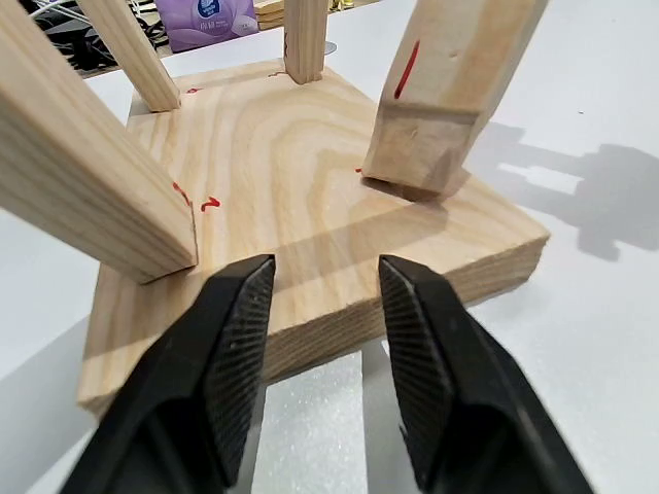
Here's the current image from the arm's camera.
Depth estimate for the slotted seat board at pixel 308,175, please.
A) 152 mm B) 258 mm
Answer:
A
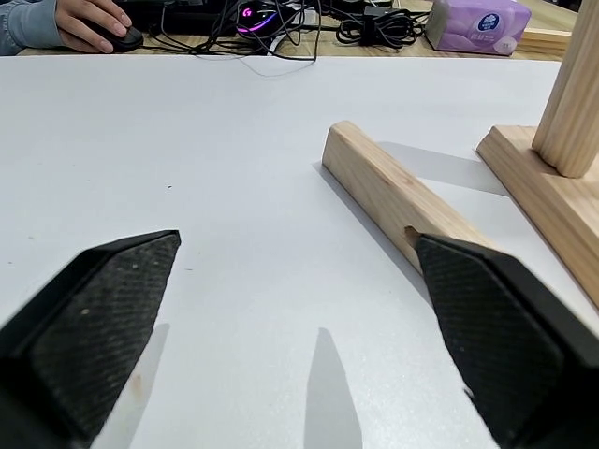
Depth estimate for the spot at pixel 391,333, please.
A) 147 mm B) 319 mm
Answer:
A
